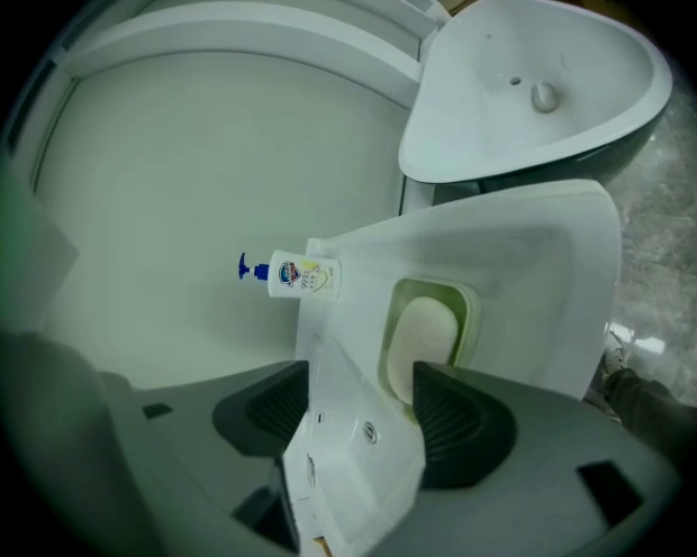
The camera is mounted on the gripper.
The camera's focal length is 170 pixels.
Give the depth of the spot at (200, 327) relative to the camera.
It's about 49.8 cm away.
Give me the depth of the spot at (309, 197).
57.8 cm or so.
Tell me if the spot at (424, 201) is nearer to the camera than 100 cm.
Yes
